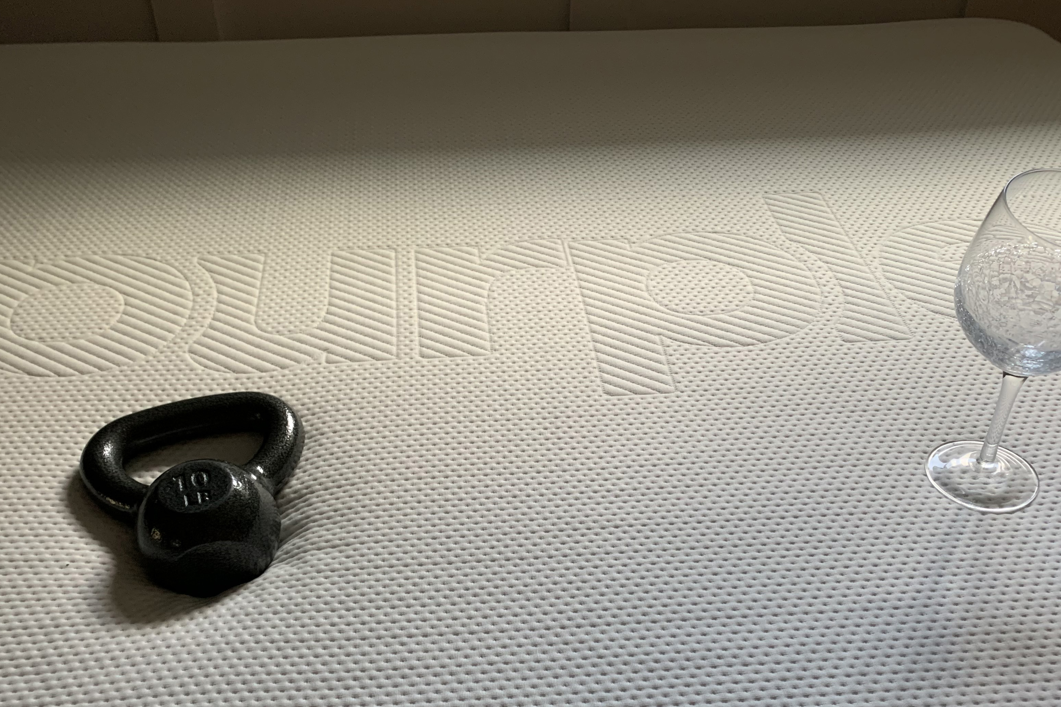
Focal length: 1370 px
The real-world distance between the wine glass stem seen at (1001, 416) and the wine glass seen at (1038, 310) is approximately 7.7 cm.
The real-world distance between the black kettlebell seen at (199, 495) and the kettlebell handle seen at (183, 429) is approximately 11.1 cm.
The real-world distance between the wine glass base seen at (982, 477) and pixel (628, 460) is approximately 22.7 cm.
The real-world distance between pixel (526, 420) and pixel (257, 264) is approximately 30.0 cm.
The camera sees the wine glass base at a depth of 87.6 cm.
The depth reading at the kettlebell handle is 91.3 cm.
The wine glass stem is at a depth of 85.0 cm.
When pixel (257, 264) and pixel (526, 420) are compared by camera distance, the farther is pixel (257, 264).
